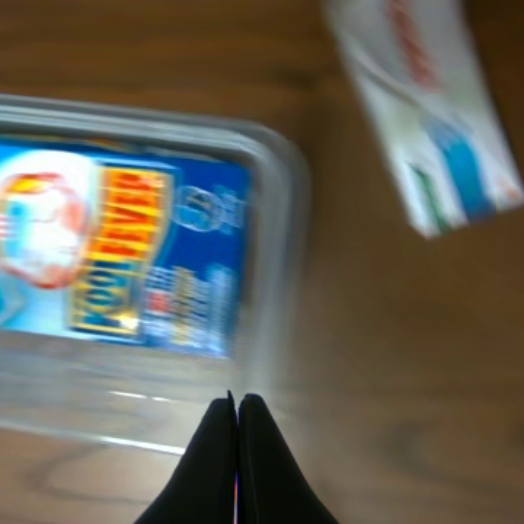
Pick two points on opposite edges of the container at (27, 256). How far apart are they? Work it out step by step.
Real span ~ 21.3 cm
Edge pixels: (9, 427), (45, 99)
Apparent span = sqrt((45 - 9)**2 + (427 - 99)**2) = 330 px
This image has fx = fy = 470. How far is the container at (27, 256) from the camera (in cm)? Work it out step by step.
Distance = focal length * real span / apparent span = 470 * 21.3 / 330 = 30.3 cm
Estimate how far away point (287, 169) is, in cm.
26.3
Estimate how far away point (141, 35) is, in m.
0.258
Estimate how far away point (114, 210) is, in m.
0.248
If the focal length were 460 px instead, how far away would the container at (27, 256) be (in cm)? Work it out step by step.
Distance = focal length * real span / apparent span = 460 * 21.3 / 330 = 29.7 cm
